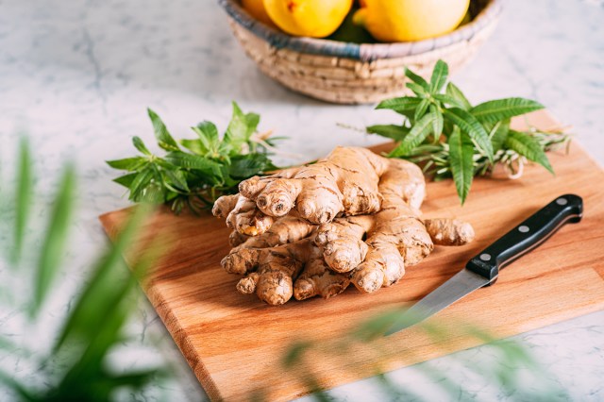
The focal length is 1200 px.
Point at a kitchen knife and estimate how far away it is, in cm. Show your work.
Position in the image: (495, 259)
Edge pixels: (384, 334), (580, 198)
Span in the image = √((580 - 384)² + (334 - 198)²) = 239 px
Actual span ≈ 17.7 cm
Distance from the camera = focal length × actual span / span in the image = 1200 × 17.7 / 239 = 88.9 cm
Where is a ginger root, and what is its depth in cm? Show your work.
Position in the image: (332, 226)
Edge pixels: (232, 242), (466, 223)
Span in the image = √((466 - 232)² + (242 - 223)²) = 235 px
Actual span ≈ 17.0 cm
Distance from the camera = focal length × actual span / span in the image = 1200 × 17.0 / 235 = 86.8 cm
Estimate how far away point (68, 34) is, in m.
1.224
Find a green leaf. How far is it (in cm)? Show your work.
Position in the image: (56, 237)
Edge pixels: (33, 314), (73, 167)
Span in the image = √((73 - 33)² + (314 - 167)²) = 152 px
Actual span ≈ 7.0 cm
Distance from the camera = focal length × actual span / span in the image = 1200 × 7.0 / 152 = 55.3 cm
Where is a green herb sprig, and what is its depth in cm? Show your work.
Position in the image: (461, 130)
Edge pixels: (376, 108), (566, 142)
Span in the image = √((566 - 376)² + (142 - 108)²) = 193 px
Actual span ≈ 15.8 cm
Distance from the camera = focal length × actual span / span in the image = 1200 × 15.8 / 193 = 98.2 cm
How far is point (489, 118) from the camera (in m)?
0.979
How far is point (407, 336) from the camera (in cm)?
84.0
